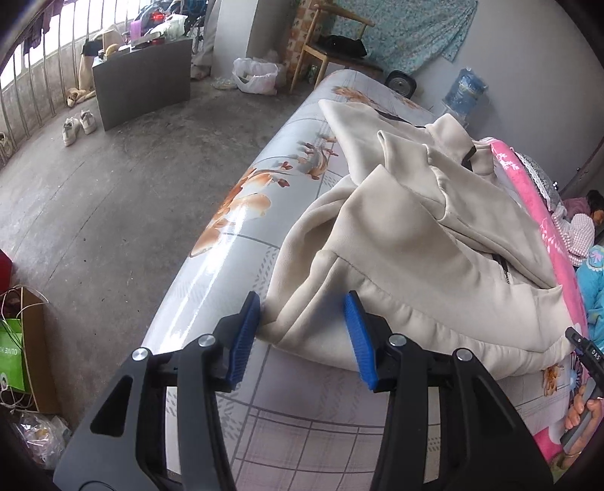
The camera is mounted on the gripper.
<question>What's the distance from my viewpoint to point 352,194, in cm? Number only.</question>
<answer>15.5</answer>
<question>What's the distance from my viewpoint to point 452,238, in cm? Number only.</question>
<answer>18.1</answer>
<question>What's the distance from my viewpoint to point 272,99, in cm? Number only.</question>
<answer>124.4</answer>
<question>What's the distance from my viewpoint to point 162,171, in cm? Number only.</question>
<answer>74.8</answer>
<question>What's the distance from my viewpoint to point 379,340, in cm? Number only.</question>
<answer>7.7</answer>
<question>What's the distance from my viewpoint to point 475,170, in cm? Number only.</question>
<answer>32.3</answer>
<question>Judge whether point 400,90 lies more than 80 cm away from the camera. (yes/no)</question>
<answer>Yes.</answer>
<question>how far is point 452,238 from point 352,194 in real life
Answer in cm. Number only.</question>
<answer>10.9</answer>
